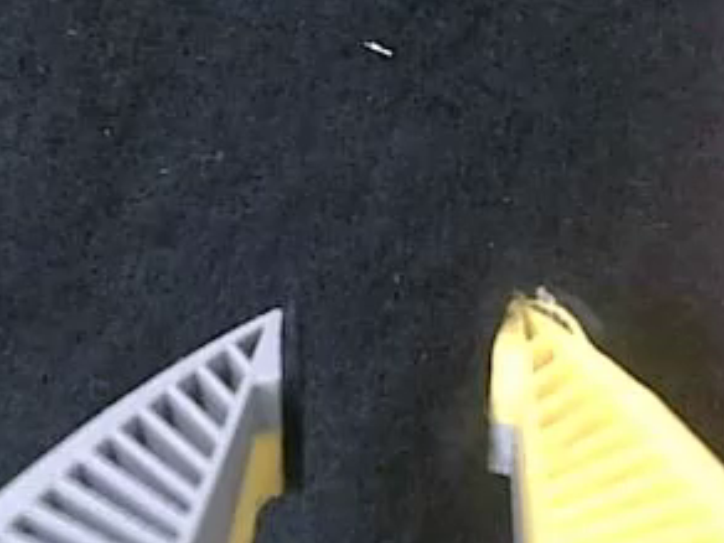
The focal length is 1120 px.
How far into the scene is the surface at column 293, row 6, counting from the camera? Use centimeters.
17.2cm.
what is distance of the surface at column 427, row 1 to the camera
Use centimeters.
17.1cm.
For my depth test, please say which of the surface at column 209, row 425 and the surface at column 603, row 224 is the farther object.
The surface at column 603, row 224.
What is the depth value of the surface at column 383, row 80? Use centimeters.
16.8cm.
